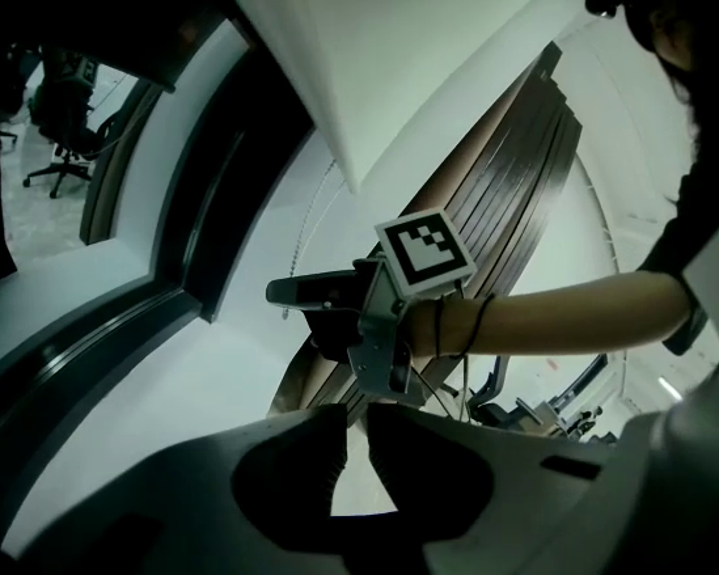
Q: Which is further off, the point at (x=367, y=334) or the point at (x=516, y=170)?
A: the point at (x=516, y=170)
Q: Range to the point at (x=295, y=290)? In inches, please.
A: approx. 7 inches
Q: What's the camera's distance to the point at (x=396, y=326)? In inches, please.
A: approx. 6 inches
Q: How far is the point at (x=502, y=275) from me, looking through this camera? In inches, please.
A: approx. 25 inches
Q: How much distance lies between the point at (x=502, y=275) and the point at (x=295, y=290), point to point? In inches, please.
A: approx. 29 inches
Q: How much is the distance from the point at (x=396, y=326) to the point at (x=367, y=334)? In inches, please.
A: approx. 1 inch
